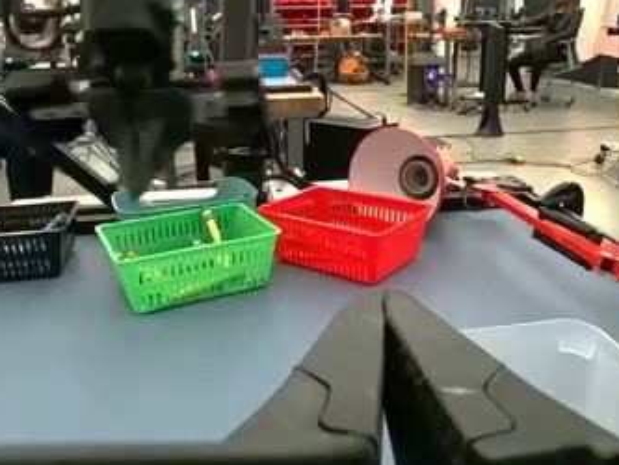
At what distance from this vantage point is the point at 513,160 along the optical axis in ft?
13.309

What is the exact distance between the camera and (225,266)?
0.546 m

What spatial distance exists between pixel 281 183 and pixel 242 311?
0.284 m

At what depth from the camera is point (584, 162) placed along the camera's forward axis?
402.3 centimetres

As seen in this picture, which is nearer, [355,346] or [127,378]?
[355,346]

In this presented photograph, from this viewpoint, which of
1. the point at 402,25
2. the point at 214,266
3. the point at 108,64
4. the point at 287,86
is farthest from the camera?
the point at 402,25

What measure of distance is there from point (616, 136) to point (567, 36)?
0.851 metres

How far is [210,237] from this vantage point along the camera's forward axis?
62.9 cm

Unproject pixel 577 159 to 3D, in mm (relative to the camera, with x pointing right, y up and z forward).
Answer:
(1808, 496, 4060)

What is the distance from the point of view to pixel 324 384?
72 mm

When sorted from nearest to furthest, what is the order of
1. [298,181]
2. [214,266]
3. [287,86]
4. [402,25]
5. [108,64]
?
[108,64] → [214,266] → [298,181] → [287,86] → [402,25]

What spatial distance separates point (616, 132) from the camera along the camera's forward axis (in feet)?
15.412

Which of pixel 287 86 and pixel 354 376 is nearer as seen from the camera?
pixel 354 376

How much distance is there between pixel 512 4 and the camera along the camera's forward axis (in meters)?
4.794

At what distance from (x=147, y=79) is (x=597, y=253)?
1.262 ft

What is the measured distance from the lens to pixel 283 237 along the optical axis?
2.027ft

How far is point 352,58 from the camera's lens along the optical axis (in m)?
5.034

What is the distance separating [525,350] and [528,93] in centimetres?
590.7

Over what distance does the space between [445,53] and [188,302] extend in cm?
490.2

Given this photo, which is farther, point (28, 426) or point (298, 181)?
point (298, 181)

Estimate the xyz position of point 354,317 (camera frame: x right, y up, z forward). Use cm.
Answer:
(0.7, -1.3, 9.4)

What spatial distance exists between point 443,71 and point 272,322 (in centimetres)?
493.3

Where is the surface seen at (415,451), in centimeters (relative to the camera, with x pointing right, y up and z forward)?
(1.4, -2.9, 8.0)
